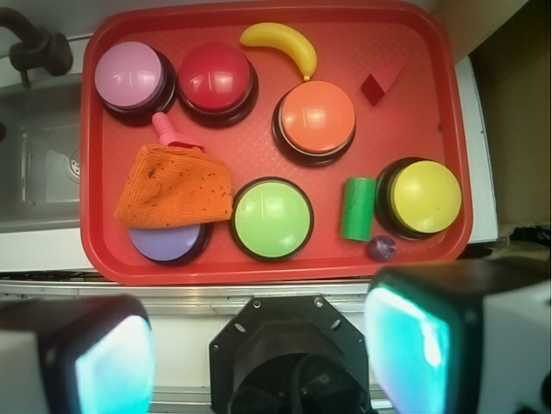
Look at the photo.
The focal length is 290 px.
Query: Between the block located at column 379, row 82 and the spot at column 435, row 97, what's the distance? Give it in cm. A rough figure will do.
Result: About 8 cm.
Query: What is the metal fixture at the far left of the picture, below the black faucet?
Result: It is a sink.
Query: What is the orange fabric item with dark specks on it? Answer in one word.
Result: Cloth
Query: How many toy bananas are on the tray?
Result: One banana
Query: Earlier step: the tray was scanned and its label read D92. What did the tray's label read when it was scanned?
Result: D92
